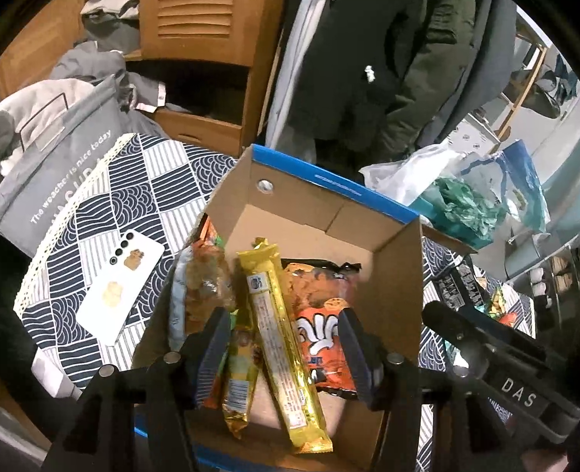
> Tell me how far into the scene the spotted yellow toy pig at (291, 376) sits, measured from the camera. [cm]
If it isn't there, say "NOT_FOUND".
NOT_FOUND
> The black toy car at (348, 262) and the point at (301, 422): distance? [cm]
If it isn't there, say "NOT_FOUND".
NOT_FOUND
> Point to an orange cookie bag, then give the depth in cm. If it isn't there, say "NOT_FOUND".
(319, 311), 24 centimetres
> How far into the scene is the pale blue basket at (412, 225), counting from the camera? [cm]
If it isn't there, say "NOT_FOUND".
NOT_FOUND
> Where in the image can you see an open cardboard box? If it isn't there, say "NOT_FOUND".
(322, 184)
